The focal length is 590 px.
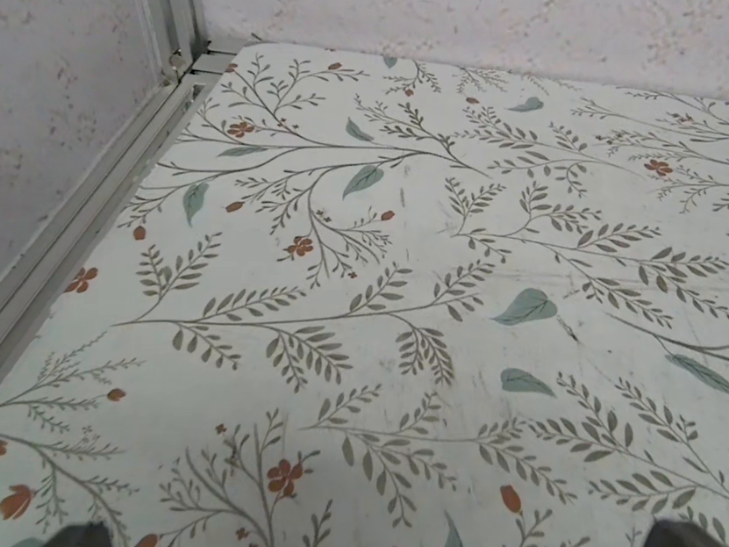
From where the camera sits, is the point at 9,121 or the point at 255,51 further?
the point at 255,51

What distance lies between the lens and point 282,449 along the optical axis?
0.763 feet

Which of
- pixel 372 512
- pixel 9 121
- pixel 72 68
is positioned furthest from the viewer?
pixel 72 68

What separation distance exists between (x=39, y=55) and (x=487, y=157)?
277 mm

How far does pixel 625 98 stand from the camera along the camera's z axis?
0.379 meters

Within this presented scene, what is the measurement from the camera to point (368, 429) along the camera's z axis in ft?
0.776

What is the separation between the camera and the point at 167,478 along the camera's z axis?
22.7 centimetres

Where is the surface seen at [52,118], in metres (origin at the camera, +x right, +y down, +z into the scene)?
(-0.196, -0.094, 0.378)

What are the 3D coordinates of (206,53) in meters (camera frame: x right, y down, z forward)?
(-0.122, -0.162, 0.455)

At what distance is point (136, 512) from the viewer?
0.219 meters

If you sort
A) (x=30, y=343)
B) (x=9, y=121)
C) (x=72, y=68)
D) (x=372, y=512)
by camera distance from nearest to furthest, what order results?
(x=372, y=512)
(x=30, y=343)
(x=9, y=121)
(x=72, y=68)

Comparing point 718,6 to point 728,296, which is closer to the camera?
point 728,296

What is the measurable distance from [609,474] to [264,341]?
147 millimetres

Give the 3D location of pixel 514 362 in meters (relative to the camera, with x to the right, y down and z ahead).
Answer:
(0.065, 0.035, 0.254)

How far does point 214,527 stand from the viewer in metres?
0.216

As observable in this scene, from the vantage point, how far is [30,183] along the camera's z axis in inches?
14.49

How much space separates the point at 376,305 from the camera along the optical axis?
275mm

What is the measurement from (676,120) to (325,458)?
0.299 m

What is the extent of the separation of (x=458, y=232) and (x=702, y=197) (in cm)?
14.3

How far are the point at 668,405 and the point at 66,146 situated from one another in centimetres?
37.4

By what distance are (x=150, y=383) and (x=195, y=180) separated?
0.390ft

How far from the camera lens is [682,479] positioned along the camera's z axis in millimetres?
221

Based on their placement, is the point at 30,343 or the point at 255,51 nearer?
the point at 30,343
